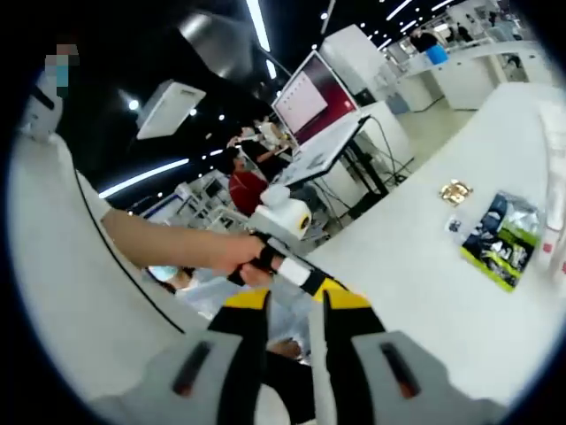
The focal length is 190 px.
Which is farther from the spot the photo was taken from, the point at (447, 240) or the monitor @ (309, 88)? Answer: the monitor @ (309, 88)
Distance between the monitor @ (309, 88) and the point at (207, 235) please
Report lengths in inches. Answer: 21.3 inches
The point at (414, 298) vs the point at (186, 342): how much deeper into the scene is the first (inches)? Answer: 6.0 inches
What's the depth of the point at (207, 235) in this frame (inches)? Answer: 10.2 inches
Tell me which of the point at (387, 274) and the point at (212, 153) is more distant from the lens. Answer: the point at (212, 153)
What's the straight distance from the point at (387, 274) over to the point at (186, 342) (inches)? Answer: 11.9 inches
